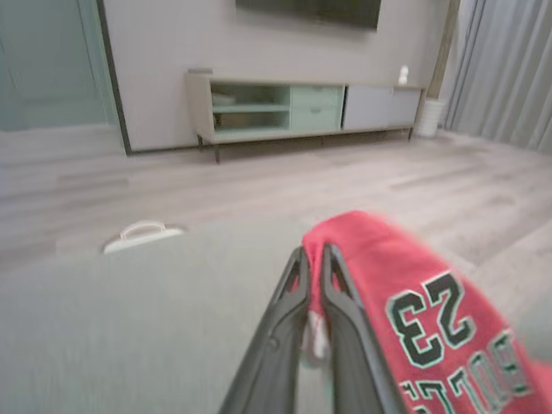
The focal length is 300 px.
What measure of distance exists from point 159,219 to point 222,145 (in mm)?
1134

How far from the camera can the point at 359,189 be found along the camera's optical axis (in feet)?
5.326

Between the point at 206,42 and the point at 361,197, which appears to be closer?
the point at 361,197

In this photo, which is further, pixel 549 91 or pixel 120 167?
pixel 549 91

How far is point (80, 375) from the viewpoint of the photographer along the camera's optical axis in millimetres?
245

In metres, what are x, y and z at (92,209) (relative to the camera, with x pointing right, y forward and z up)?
(-0.787, 1.365, -0.016)

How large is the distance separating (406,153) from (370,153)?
34.2cm

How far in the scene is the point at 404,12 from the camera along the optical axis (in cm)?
261.4

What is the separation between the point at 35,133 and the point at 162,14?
1.495 m

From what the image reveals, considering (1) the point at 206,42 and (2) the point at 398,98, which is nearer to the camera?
(1) the point at 206,42

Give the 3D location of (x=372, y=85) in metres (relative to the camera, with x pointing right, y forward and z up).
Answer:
(0.744, 2.274, 0.934)

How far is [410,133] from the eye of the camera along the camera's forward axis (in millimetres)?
2812

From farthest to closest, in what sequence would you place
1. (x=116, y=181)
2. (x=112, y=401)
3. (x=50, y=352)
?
(x=116, y=181), (x=50, y=352), (x=112, y=401)

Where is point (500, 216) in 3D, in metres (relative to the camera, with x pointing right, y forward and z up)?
(1.126, 1.350, -0.043)

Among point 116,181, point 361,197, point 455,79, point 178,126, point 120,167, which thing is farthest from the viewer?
point 455,79

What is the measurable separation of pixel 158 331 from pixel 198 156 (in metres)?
1.900

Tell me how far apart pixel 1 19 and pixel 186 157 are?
1.607 metres

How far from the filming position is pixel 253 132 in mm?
2001

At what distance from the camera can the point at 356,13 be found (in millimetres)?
2294

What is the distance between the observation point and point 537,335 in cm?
35.4

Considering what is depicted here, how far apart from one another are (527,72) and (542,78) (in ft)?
0.492

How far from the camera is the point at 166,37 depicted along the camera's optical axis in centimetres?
185.9

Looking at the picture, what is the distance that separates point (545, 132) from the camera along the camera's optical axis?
102.00 inches
